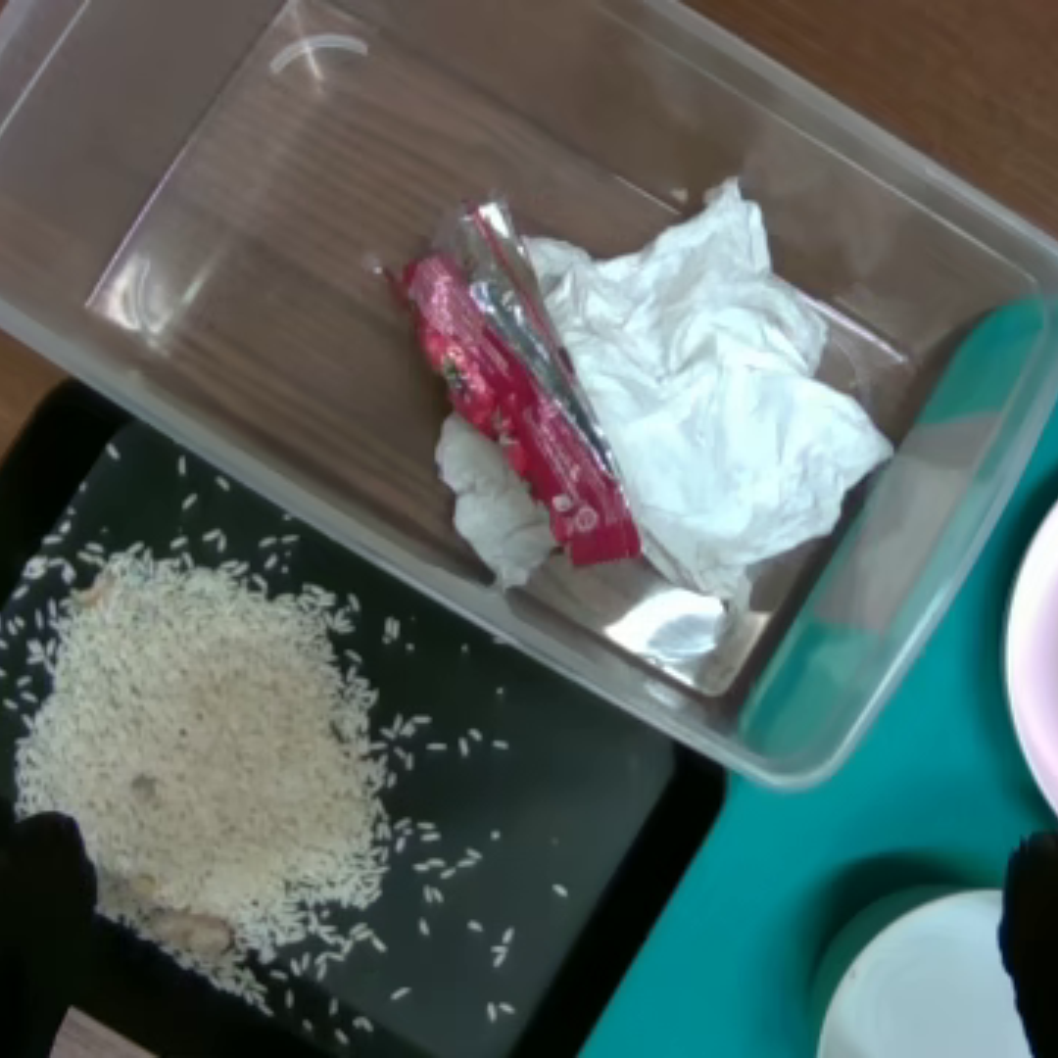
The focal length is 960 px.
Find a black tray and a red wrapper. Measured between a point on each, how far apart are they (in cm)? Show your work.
Black tray: pixel (598, 797), depth ≈ 36.4 cm
Red wrapper: pixel (468, 283), depth ≈ 32.2 cm
Offset in the image plane ≈ 19.1 cm
Depth offset = 36.4 - 32.2 = 4.2 cm
Total distance = √(offset in the image plane² + depth offset²) = √(19.1² + 4.2²) = 19.6 cm
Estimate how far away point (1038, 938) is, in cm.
8.9
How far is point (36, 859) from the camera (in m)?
0.085
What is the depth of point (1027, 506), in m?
0.380
